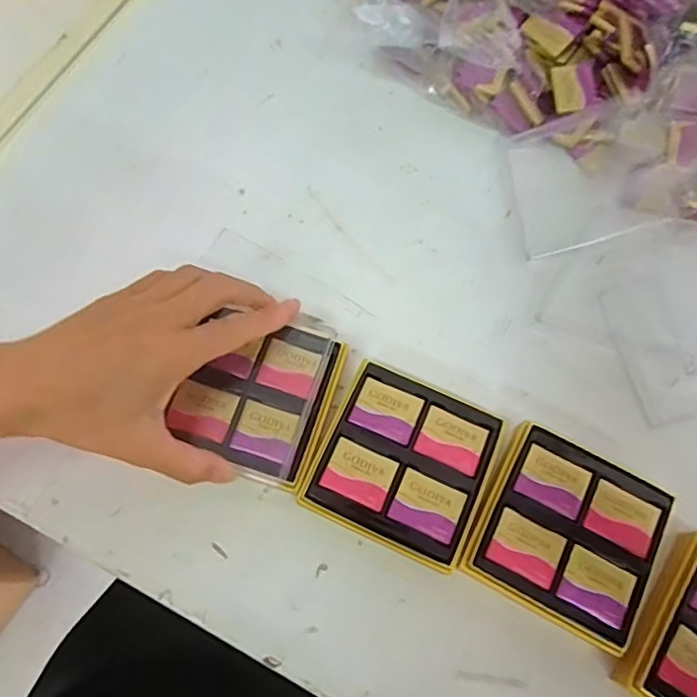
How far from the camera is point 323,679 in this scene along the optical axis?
333mm

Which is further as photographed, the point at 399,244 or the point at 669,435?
the point at 399,244

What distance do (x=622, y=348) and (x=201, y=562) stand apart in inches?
12.23

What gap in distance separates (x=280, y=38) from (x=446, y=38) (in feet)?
0.497

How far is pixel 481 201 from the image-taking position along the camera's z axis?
446mm

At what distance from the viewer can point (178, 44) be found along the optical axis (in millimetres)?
490

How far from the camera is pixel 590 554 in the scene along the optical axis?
33.3 cm

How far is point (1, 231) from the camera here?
0.428 metres

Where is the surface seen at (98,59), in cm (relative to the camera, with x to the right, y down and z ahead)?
(-20.6, -23.8, 48.4)

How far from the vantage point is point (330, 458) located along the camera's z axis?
1.142 feet

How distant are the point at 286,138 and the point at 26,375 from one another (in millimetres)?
280

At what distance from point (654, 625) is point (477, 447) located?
13.7cm

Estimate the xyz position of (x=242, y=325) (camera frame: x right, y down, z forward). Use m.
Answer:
(-0.061, -0.013, 0.336)

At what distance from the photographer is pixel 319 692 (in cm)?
33.1

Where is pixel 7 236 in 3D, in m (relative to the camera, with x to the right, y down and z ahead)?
(-0.248, -0.081, 0.426)

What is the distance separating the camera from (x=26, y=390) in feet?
0.902

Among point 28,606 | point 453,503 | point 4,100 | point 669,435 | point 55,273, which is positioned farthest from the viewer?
point 28,606

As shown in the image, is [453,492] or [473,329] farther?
[473,329]

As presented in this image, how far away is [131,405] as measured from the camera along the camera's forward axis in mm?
300

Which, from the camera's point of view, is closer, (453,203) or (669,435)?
(669,435)

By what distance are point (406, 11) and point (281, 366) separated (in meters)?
0.274

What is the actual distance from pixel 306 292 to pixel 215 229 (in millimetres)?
84

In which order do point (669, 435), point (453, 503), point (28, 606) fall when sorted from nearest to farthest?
point (453, 503)
point (669, 435)
point (28, 606)
